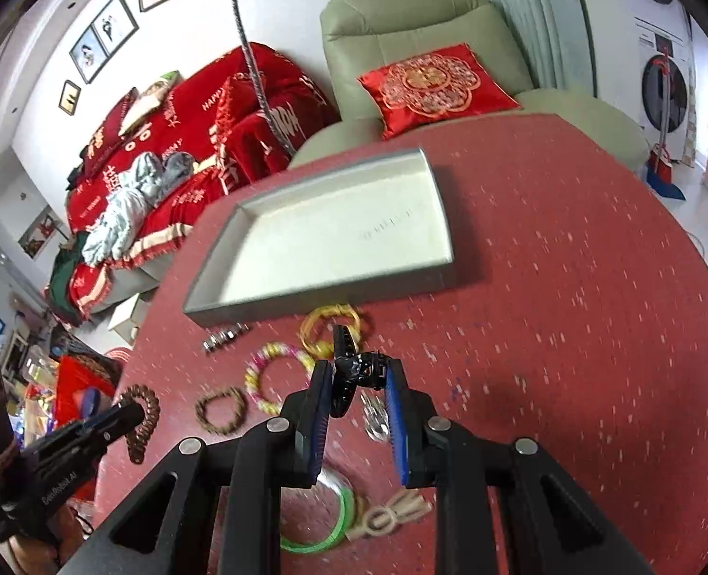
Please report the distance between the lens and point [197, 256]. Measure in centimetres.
approximately 44.9 cm
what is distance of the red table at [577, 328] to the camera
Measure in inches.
approximately 6.6 in
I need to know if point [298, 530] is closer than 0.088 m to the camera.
nope
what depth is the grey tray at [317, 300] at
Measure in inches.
approximately 10.0 in
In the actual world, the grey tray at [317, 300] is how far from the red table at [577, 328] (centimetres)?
approximately 21.8 cm
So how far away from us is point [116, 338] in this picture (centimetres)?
approximately 137.0 cm
